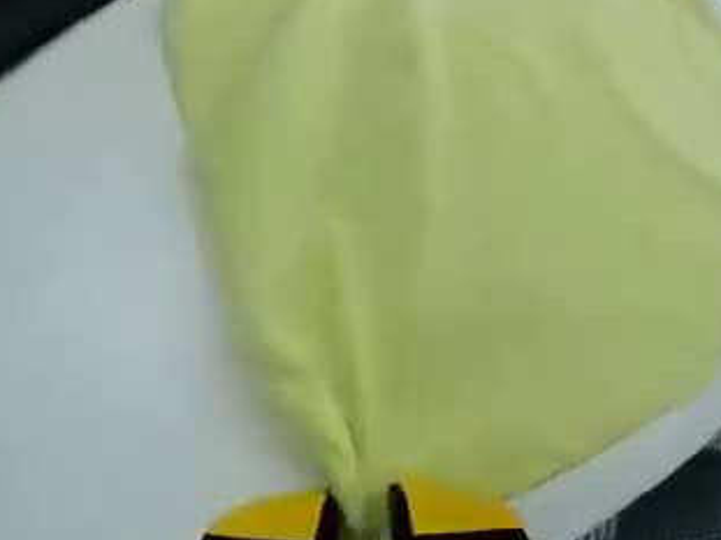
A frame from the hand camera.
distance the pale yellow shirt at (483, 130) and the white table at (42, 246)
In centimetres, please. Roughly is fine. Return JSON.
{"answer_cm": 15}
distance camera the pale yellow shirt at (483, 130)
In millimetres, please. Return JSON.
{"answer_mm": 167}
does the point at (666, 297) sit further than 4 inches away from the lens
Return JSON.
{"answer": true}
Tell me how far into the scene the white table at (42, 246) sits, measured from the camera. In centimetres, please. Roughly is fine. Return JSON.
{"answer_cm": 13}
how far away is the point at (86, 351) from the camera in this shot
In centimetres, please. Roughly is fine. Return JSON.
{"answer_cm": 12}
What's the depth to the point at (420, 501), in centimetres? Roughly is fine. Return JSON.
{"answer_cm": 10}
